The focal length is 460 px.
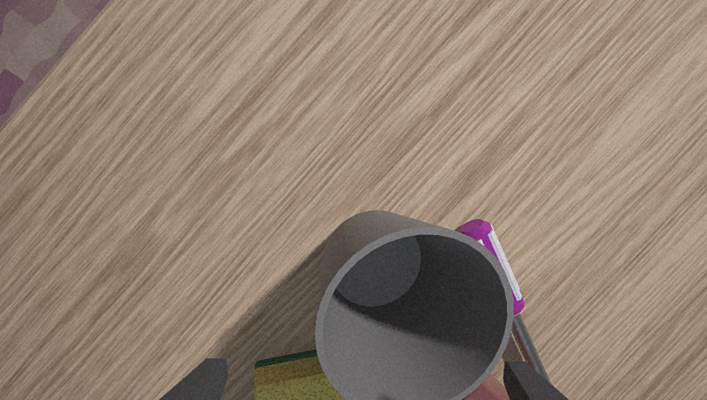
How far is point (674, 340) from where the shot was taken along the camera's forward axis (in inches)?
12.37

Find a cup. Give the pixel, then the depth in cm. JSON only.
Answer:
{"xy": [409, 310], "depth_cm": 25.0}

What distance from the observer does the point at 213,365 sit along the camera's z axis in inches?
5.75

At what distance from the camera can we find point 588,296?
292 mm

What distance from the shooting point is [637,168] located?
0.278m

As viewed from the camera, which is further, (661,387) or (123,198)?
(661,387)

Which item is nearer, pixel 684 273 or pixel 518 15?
pixel 518 15

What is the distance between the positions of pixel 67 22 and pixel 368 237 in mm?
919

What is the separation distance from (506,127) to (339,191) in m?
0.100

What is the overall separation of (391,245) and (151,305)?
132 millimetres

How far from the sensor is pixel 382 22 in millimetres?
231

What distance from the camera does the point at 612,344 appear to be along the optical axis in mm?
305

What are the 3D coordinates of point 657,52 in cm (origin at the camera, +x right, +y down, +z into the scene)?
(17.5, -8.5, 26.4)

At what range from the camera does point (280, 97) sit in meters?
0.230

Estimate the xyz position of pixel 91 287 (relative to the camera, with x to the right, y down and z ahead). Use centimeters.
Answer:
(-13.4, 4.5, 23.3)

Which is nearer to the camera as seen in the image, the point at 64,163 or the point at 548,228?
the point at 64,163

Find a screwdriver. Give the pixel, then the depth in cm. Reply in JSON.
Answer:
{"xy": [518, 327], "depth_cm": 27.0}

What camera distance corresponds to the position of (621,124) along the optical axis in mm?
270

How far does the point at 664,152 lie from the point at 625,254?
67 millimetres
